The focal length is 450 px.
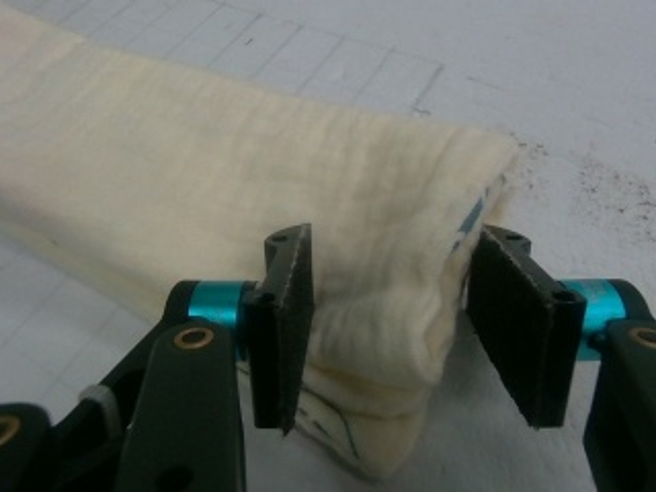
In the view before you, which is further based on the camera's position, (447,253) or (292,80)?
(292,80)

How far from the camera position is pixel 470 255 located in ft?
0.296

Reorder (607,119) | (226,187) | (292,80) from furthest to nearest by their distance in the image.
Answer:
(292,80) → (607,119) → (226,187)

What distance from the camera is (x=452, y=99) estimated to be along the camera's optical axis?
0.144 metres

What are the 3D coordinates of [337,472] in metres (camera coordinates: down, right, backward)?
(0.042, 0.002, -0.083)

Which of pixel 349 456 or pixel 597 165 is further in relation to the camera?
pixel 597 165

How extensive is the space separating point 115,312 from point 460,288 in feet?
0.272

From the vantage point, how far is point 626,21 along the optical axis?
155 millimetres

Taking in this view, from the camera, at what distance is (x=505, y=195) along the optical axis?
0.393 ft

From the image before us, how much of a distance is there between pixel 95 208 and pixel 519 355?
10.2 centimetres

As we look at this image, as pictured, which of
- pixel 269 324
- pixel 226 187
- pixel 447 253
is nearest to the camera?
pixel 269 324

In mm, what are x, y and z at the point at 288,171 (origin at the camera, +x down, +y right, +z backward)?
(-19, -10, -112)

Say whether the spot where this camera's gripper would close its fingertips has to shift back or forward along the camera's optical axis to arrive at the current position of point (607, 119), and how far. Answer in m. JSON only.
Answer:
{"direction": "forward", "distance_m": 0.021}

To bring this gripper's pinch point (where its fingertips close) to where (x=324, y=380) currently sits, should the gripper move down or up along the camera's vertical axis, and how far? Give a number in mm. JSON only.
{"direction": "down", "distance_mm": 19}

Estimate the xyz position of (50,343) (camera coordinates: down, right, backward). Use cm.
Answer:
(2.5, -7.0, -11.5)

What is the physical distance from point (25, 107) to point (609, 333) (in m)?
0.172

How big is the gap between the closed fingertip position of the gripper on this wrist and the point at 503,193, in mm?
39

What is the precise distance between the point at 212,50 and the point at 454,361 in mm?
143

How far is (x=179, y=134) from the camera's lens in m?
0.127

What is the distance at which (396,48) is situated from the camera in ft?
0.525

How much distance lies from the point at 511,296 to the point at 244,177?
0.228ft

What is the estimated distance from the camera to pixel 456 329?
9.3cm

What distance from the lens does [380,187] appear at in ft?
0.337

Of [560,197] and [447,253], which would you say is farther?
[560,197]

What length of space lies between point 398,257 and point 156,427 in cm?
5.6

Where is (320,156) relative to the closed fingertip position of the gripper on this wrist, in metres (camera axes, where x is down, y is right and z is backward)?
(-0.029, -0.015, 0.000)

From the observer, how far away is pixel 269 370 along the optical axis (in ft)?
0.222
